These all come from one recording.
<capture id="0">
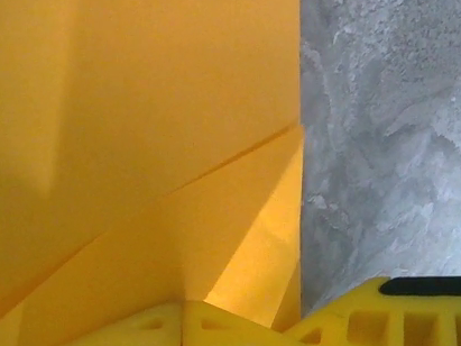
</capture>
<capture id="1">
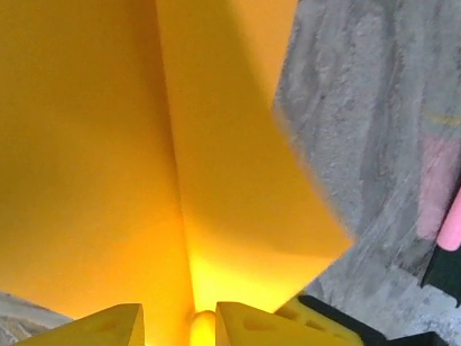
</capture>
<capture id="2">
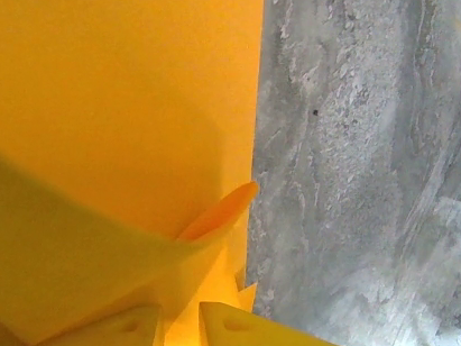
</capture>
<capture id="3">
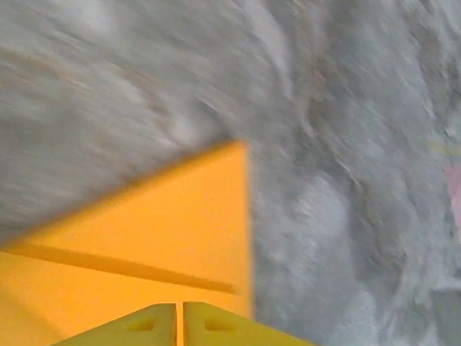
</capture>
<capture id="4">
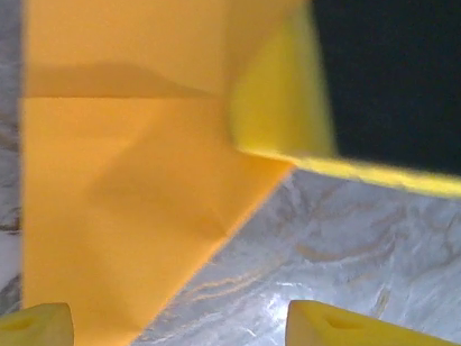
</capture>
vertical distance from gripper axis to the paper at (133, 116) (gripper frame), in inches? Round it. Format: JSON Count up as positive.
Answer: {"up_in": 1}
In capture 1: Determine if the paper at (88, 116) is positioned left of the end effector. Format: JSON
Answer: {"answer": true}
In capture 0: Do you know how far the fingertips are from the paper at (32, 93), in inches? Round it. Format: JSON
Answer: {"answer_in": 2}
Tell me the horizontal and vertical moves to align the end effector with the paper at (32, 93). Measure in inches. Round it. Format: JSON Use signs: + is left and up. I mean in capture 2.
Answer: {"left_in": 1, "up_in": 2}
